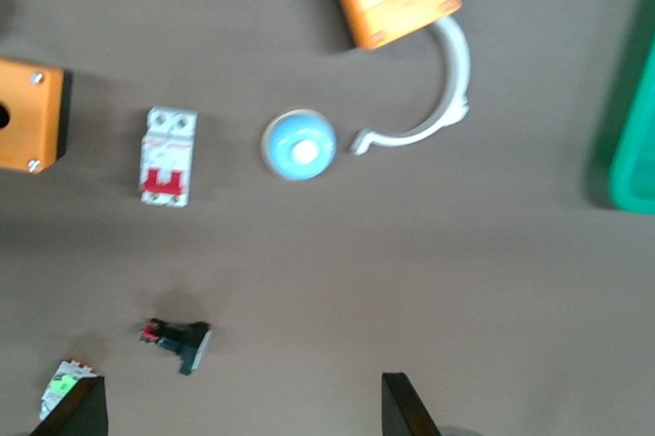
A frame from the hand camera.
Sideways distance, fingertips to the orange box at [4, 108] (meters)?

Left 0.192 m.

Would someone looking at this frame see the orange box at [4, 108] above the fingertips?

Yes.

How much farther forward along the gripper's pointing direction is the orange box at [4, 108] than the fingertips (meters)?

0.204 m.

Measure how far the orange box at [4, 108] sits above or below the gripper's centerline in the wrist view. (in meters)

Up 0.117 m.

